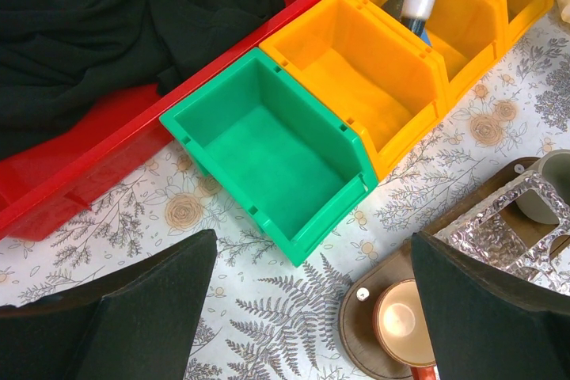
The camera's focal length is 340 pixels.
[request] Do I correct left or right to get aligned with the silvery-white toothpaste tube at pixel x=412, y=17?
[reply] right
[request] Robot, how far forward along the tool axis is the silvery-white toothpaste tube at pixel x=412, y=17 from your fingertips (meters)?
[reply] 0.328 m
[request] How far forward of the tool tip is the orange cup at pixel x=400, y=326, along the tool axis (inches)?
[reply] 0.3 in
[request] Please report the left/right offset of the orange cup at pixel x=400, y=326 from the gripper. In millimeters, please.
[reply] right 65 mm
